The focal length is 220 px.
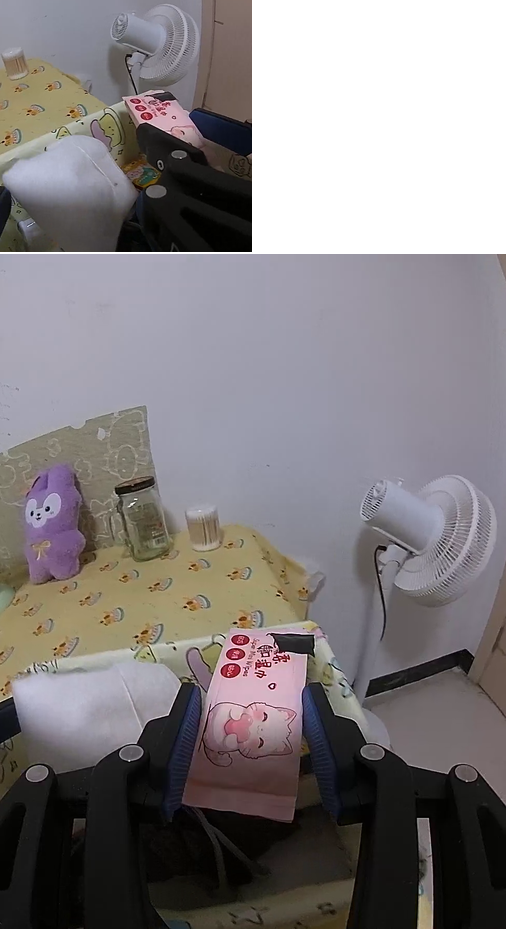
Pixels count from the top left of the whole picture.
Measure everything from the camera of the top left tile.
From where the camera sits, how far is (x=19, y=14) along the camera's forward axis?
0.509 m

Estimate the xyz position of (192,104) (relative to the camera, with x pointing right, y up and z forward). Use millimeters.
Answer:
(437, 135, 1366)

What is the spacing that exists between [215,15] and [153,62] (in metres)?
0.579

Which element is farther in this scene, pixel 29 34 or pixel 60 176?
pixel 29 34

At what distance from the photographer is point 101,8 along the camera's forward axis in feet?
2.215

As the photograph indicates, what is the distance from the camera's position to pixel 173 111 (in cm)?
16.1

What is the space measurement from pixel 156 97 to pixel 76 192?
0.345 feet

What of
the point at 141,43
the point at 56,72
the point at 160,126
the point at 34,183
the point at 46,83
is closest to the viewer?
the point at 34,183

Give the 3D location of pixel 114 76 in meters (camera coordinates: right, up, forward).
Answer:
(-0.043, 0.200, 0.868)

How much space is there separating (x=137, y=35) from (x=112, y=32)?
8.8 centimetres

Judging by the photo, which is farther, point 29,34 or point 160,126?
point 29,34

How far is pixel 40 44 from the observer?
1.955ft

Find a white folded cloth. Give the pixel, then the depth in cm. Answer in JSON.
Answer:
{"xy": [73, 193], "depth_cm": 10.2}

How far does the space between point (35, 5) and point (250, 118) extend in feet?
3.646

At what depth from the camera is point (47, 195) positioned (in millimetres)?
97

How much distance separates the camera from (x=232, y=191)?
0.065m

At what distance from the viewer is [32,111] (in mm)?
366

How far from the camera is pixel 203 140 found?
14.2 centimetres
